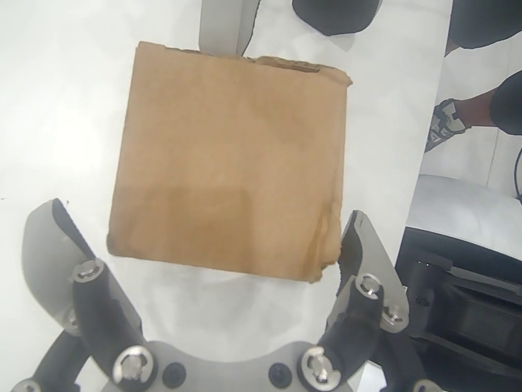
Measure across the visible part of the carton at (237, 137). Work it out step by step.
True size ≈ 8.7 cm
Endpoints: (219, 269), (248, 58)
Size in the image = √((248 − 219)² + (269 − 58)²) = 213 px
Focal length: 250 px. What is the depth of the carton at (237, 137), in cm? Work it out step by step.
Distance = focal length × true size ÷ size in the image = 250 × 8.7 ÷ 213 = 10.2 cm
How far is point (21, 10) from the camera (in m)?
0.178
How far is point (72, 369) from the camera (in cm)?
6.9
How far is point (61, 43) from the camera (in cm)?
17.7
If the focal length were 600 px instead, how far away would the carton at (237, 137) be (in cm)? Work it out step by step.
Distance = focal length × true size ÷ size in the image = 600 × 8.7 ÷ 213 = 24.5 cm
